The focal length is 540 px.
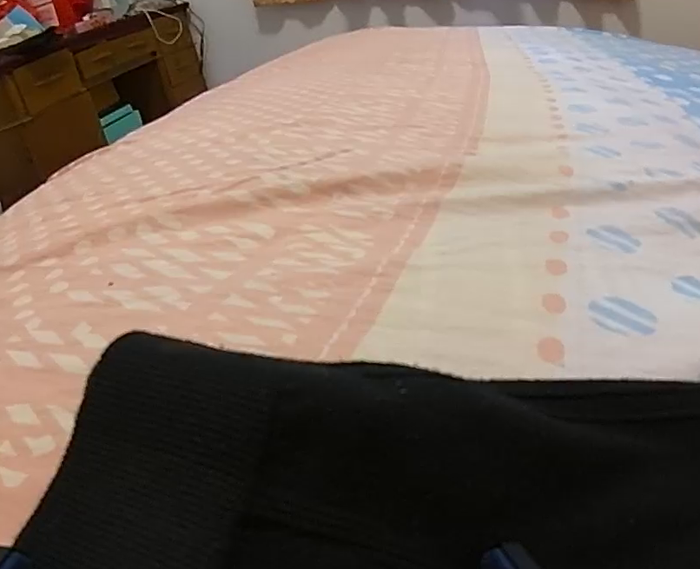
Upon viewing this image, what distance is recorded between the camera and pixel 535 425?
117 millimetres

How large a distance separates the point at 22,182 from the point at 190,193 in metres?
1.48

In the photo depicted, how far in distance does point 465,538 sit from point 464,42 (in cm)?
99.2

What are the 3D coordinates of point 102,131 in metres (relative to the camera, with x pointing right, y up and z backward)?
(-0.812, 0.562, -1.652)

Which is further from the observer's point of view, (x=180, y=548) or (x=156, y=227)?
(x=156, y=227)

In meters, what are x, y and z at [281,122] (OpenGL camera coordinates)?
(-0.056, 0.148, -0.465)

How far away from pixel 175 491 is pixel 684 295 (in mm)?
220

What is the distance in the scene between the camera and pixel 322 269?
0.759ft

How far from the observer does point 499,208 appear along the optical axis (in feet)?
0.92

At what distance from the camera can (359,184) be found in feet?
1.03

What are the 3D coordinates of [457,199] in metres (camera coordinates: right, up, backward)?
(0.060, 0.049, -0.294)

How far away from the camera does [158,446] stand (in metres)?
0.12

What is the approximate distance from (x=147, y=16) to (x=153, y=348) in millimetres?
2154

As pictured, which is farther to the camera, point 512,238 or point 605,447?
point 512,238

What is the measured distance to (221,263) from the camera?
241 mm

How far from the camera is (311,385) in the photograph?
0.12 m

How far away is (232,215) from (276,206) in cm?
2.5

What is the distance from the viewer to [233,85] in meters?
0.75

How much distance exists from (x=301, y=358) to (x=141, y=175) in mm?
256

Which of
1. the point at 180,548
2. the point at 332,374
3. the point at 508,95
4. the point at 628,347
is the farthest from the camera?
the point at 508,95

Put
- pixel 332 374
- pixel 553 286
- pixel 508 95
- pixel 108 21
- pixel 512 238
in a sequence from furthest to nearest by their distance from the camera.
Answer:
pixel 108 21 > pixel 508 95 > pixel 512 238 > pixel 553 286 > pixel 332 374

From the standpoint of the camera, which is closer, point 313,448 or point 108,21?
point 313,448

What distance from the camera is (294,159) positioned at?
365mm
